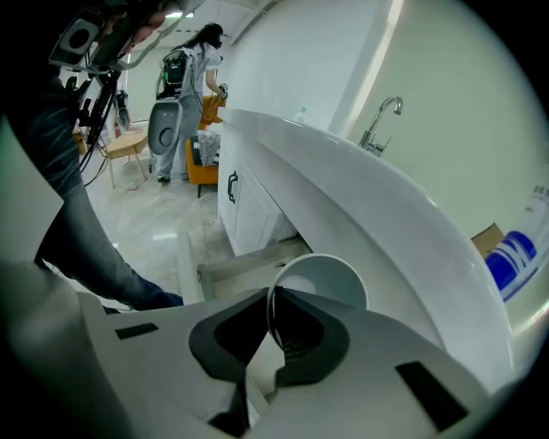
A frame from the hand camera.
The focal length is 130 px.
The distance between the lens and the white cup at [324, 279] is 0.12 metres.
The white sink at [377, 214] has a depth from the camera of 0.07 metres.
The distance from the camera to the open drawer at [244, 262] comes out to 0.24 metres.
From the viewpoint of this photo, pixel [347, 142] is 0.08 metres away.
